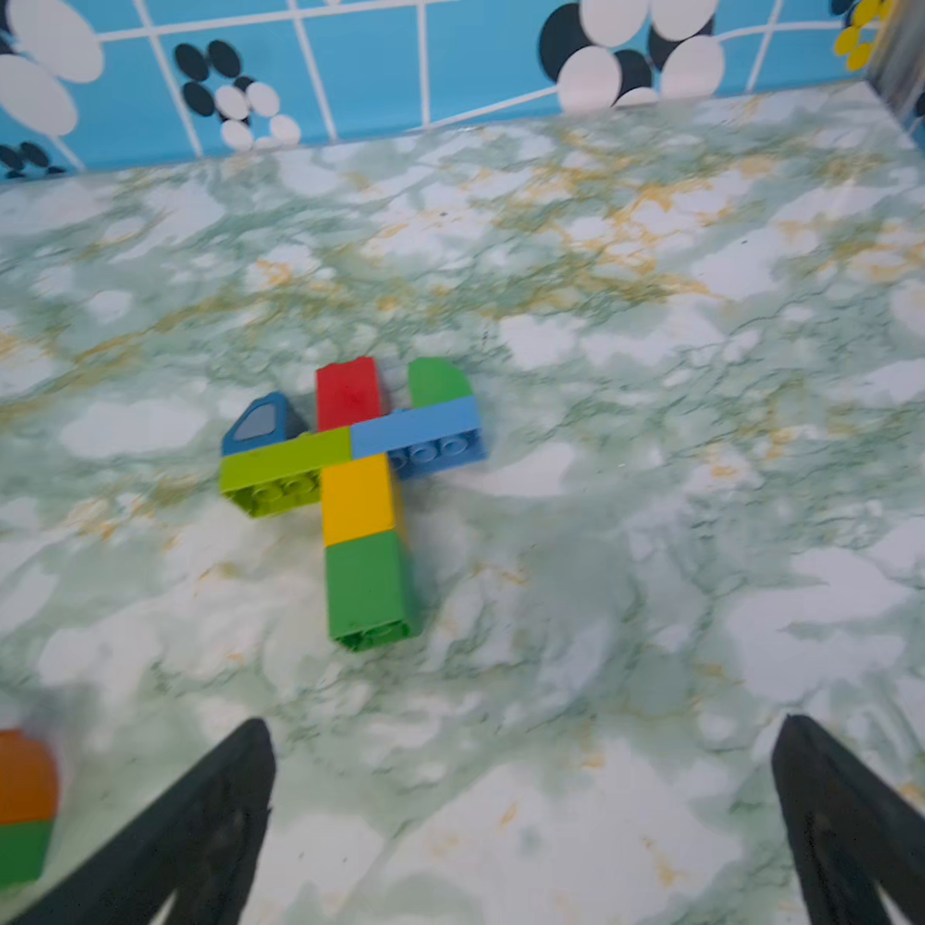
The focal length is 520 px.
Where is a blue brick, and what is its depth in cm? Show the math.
Position in the image: (428, 438)
Edges: (352, 455), (480, 429)
Span in pixels = sqrt((480 - 352)**2 + (455 - 429)**2) = 131 px
True span ~ 6.3 cm
Distance = focal length * true span / span in pixels = 520 * 6.3 / 131 = 25.0 cm
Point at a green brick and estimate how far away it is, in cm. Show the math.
Position in the image: (371, 599)
Edges: (328, 598), (411, 585)
Span in pixels = sqrt((411 - 328)**2 + (598 - 585)**2) = 84 px
True span ~ 3.5 cm
Distance = focal length * true span / span in pixels = 520 * 3.5 / 84 = 21.7 cm
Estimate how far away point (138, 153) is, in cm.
44.5
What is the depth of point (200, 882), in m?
0.078
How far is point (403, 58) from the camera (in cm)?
42.2
